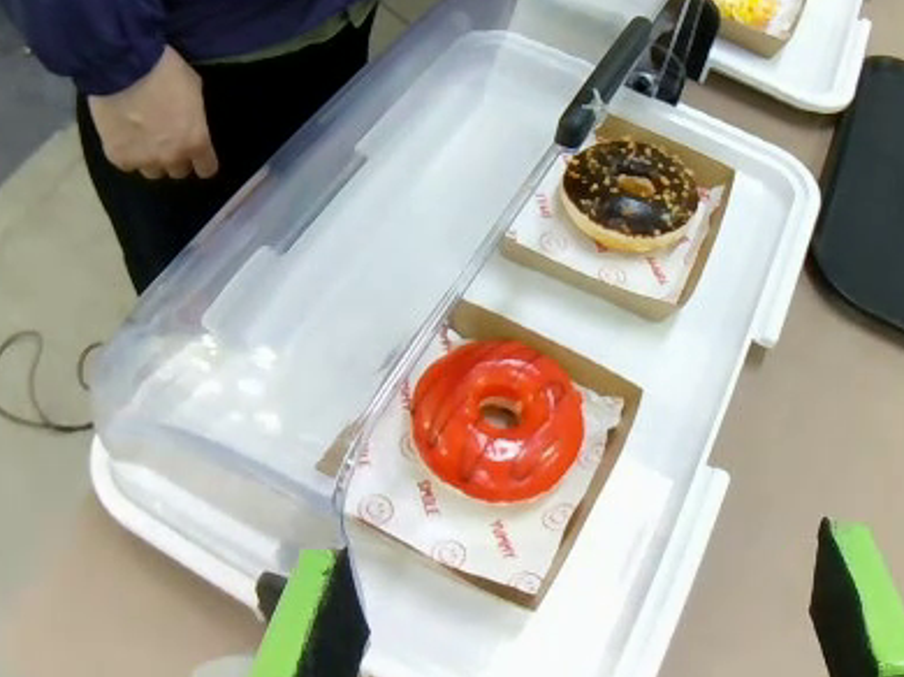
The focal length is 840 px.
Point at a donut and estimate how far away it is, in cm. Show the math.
Pixel: (499, 411)
Opposite edges: (413, 421), (582, 421)
Apparent span = 582 - 413 = 169 px
True span: about 8.8 cm
Depth = focal length * true span / apparent span = 840 * 8.8 / 169 = 43.7 cm
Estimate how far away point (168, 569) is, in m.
0.395
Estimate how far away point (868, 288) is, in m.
0.580
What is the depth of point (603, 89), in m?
0.348
